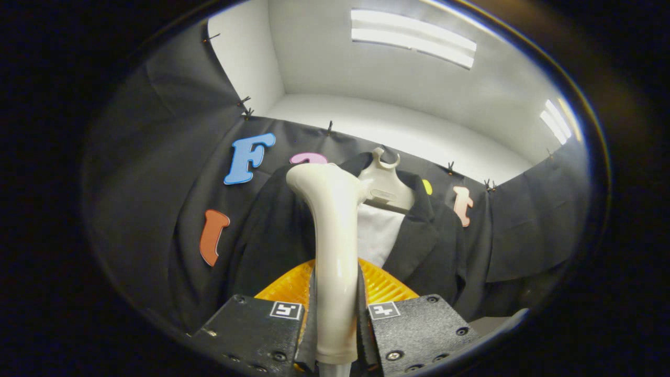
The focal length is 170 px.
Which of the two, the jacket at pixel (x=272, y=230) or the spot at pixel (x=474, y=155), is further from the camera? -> spot at pixel (x=474, y=155)
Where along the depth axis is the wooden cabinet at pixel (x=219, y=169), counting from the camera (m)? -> not in this picture
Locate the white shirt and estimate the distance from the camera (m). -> (x=377, y=233), 0.235m
